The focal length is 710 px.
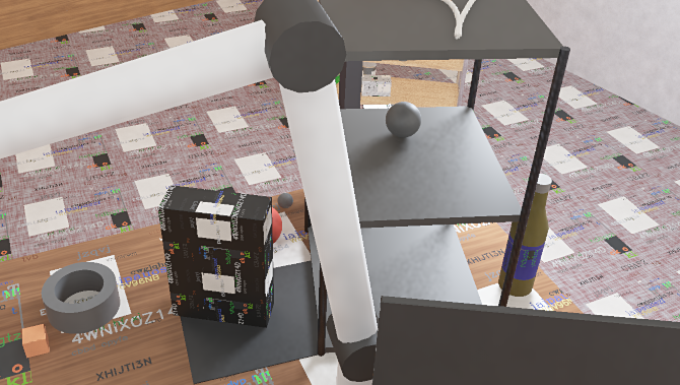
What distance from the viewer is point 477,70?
1173 millimetres

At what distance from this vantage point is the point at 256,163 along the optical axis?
2858mm

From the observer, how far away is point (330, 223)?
73.8 centimetres

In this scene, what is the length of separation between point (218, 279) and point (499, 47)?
0.556m

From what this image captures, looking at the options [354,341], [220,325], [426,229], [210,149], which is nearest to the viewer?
[354,341]

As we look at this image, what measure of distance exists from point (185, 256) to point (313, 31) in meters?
0.588

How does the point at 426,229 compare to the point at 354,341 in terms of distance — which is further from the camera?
the point at 426,229

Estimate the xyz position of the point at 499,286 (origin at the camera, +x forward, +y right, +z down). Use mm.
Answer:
(1254, 281, 165)

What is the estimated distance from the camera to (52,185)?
8.833 feet

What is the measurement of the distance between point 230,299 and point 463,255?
0.433m

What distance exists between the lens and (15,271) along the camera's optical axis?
124.0cm

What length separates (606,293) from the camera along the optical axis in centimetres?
234.9

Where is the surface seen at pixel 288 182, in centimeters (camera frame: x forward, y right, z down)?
(276.4, -19.9, -4.0)

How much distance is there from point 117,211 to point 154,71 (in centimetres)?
207.0

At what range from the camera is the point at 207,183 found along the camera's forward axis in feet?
8.986

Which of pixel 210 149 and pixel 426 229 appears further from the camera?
pixel 210 149

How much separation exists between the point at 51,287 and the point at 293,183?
1649mm

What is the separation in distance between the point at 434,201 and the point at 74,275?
61.2 centimetres

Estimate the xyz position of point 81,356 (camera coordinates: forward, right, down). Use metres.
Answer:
(1.102, -0.396, 0.251)

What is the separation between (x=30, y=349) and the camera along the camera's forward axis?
108.7 cm

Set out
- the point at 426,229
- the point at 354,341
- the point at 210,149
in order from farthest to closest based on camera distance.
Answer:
the point at 210,149 → the point at 426,229 → the point at 354,341

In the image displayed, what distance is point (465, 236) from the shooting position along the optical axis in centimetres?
136.0
